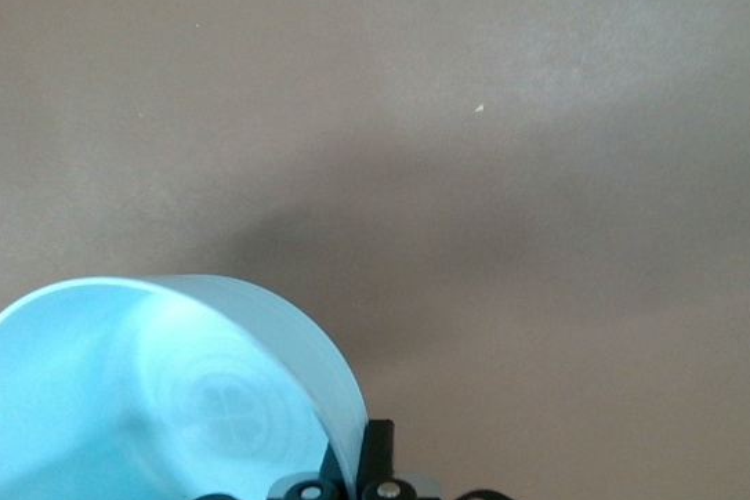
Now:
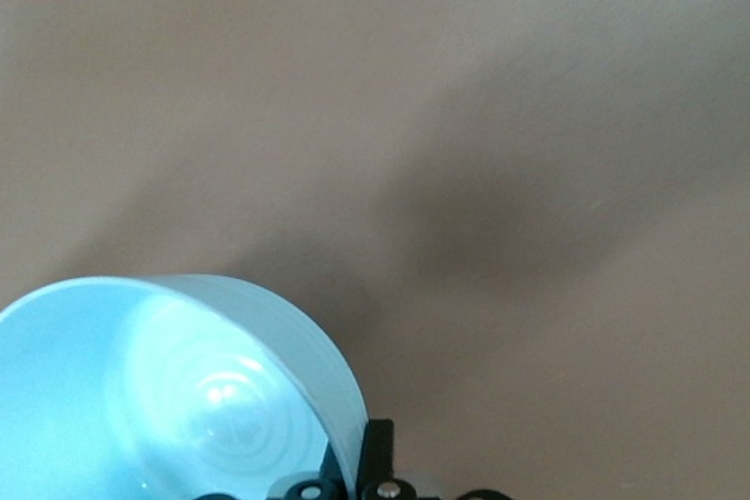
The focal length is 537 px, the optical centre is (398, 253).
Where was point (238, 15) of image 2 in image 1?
[12, 151]
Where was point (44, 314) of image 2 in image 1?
moved
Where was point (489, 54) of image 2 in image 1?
[191, 251]
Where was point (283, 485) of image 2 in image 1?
moved
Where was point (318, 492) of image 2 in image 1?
on the gripper
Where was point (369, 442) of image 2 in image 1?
on the gripper
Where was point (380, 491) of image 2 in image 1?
on the gripper
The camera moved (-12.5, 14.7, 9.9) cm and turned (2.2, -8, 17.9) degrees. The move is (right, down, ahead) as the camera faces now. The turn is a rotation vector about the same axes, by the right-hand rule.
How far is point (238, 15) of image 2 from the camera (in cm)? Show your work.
Match in image 1: (12, 151)
Lens distortion: small
Without the rotation = (12, 151) rotated by (-2.2, 8, -17.9) degrees = (108, 281)
Shift in y = 281 - 15 = 266 px
Pixels from centre = 281 - 253 = 28 px
Depth = (focal length × move down - pixels from centre × move ahead) / shift = (537 × 14.7 - 28 × 9.9) / 266 = (7893.9 - 277.2) / 266 = 7616.7 / 266 = 28.6 cm
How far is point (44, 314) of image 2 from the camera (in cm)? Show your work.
Match in image 1: it moved, so can't triangulate
Depth by eye ≈ 14.2 cm
